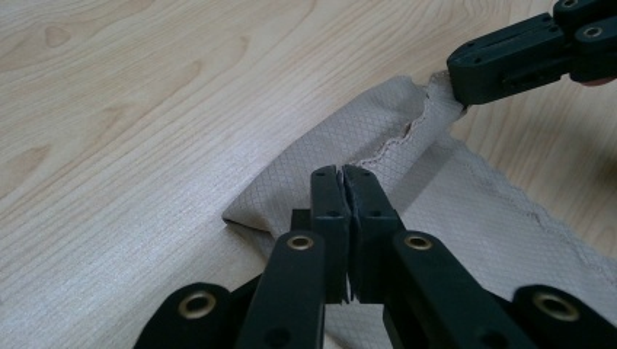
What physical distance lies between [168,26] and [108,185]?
10.3cm

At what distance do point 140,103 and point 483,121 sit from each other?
0.645ft

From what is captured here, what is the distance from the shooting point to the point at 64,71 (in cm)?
15.7

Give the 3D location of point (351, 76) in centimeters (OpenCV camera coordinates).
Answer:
(2.6, -6.0, 19.2)

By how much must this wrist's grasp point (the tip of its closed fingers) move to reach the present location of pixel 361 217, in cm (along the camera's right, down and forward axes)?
(0.3, 0.3, -3.7)

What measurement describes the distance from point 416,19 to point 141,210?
0.22 m

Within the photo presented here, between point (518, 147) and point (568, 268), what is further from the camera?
point (518, 147)

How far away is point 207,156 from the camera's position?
0.15 m

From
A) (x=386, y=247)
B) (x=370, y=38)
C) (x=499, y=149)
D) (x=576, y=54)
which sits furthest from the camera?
(x=370, y=38)

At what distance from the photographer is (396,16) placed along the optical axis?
22.7 cm

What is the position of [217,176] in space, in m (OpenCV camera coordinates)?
(-0.042, 0.001, 0.147)

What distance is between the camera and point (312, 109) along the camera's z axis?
17.5 cm

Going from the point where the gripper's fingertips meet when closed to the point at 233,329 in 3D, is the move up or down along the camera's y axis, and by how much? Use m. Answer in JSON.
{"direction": "down", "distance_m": 0.021}

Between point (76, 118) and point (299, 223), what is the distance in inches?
5.04

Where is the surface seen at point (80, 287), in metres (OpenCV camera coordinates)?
(-0.085, 0.042, 0.117)

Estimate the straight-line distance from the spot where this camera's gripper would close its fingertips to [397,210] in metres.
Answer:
0.05

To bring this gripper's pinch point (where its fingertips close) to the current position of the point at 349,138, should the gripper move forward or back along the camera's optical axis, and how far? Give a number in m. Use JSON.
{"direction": "forward", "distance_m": 0.021}

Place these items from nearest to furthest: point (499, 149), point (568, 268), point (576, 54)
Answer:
1. point (576, 54)
2. point (568, 268)
3. point (499, 149)

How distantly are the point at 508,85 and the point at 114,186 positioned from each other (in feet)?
0.57

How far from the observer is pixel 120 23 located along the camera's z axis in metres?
0.18

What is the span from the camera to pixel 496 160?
183 mm

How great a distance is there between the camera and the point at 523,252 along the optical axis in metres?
0.16

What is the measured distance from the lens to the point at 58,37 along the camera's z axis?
0.17 m

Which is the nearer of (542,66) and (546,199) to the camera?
(542,66)

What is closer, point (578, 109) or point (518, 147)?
point (518, 147)

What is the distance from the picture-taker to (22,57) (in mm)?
156

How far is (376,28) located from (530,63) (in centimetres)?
11.6
